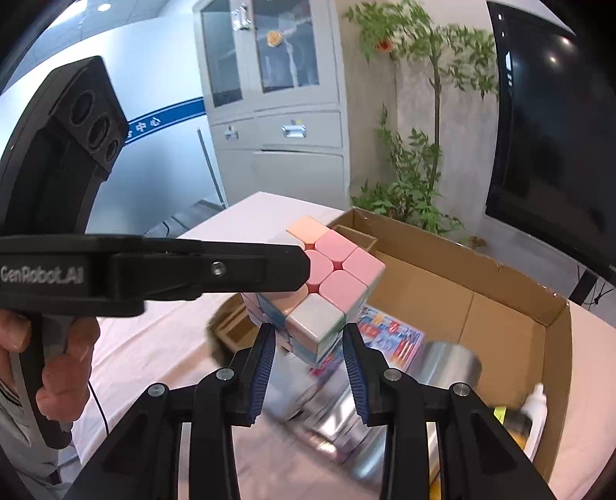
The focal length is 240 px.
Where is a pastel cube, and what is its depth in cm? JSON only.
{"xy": [332, 244], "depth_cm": 14.0}
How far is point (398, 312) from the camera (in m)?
0.355
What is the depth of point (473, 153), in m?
0.669
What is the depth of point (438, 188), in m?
0.863
